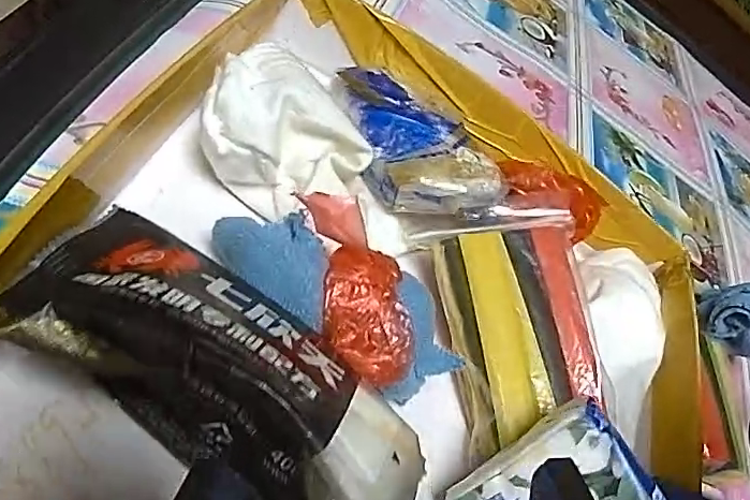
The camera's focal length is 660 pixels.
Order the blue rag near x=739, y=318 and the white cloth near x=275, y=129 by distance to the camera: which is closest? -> Should be the white cloth.
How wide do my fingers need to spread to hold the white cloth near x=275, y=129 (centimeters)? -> About 4.7 centimeters, judging by the image.
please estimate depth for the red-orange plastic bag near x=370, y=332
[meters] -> It's 0.185 meters away.
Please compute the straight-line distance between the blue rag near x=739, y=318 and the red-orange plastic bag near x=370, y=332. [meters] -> It comes to 0.239 meters.
